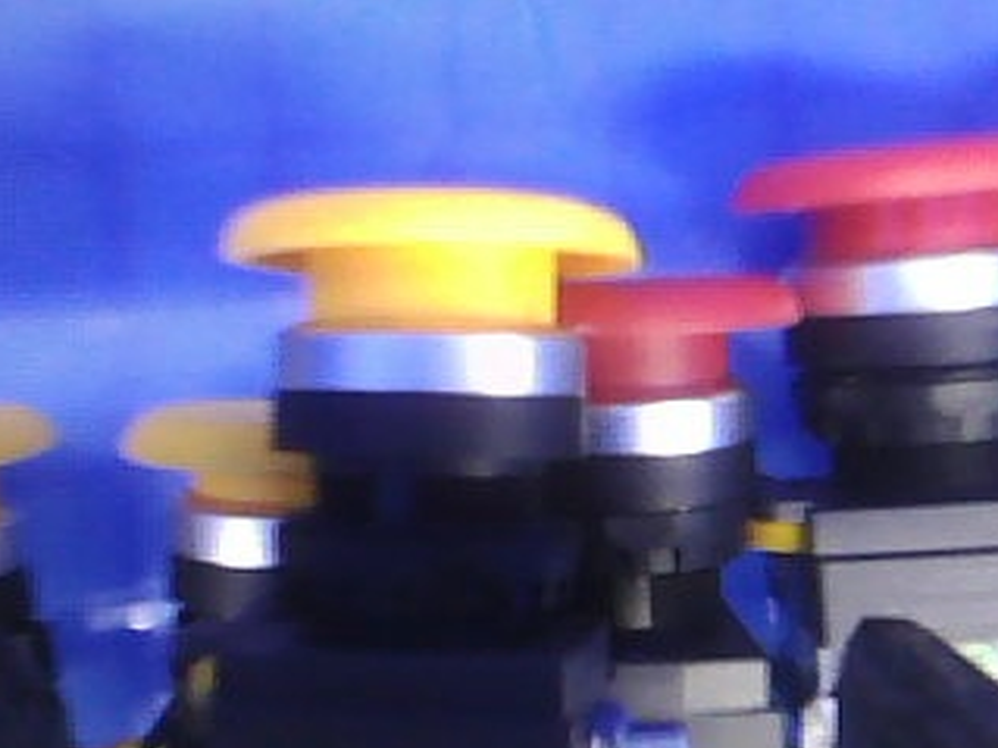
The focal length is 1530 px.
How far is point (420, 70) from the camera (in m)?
0.19
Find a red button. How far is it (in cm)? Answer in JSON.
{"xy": [655, 336], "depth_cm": 15.4}
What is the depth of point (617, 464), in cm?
15.6
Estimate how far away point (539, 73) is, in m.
0.19
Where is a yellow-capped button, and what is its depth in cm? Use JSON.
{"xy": [392, 258], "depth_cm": 13.2}
